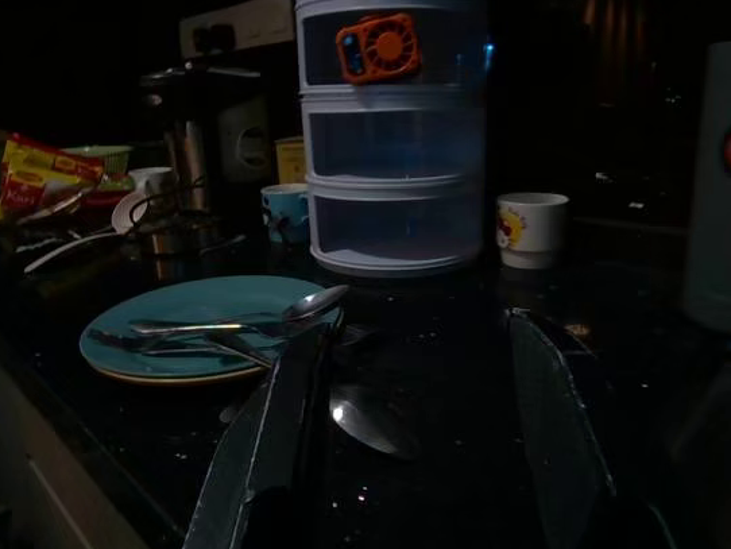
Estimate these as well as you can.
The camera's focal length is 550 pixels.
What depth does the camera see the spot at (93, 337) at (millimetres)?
It's about 472 millimetres away.
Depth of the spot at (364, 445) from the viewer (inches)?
Estimated at 13.6 inches.
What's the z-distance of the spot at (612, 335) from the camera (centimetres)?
I'd say 47.8 centimetres.
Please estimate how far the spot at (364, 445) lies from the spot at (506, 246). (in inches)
Around 15.2 inches, point to point.
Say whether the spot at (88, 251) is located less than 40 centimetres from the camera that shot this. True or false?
false
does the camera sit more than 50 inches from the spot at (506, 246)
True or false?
false
